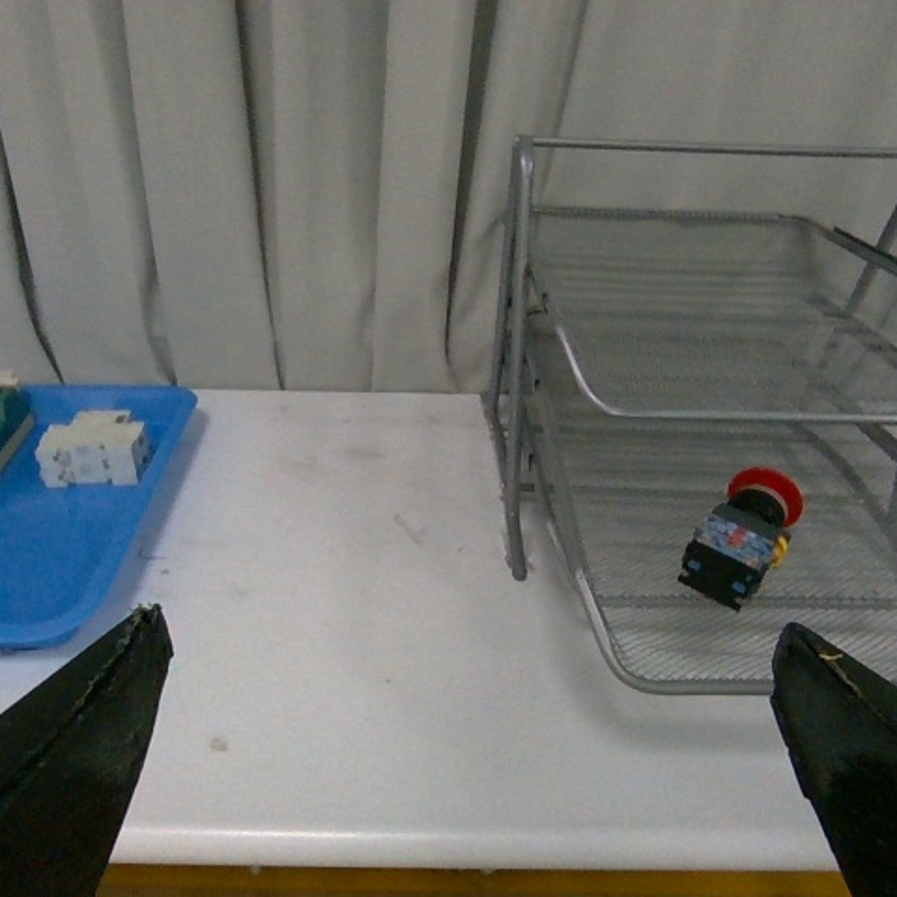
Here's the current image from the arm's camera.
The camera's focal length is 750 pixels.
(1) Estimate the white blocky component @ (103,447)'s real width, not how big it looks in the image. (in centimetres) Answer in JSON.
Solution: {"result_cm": 8.7}
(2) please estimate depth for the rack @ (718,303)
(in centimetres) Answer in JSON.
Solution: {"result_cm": 66.9}
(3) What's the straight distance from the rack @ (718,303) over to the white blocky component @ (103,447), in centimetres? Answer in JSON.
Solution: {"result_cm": 54.5}
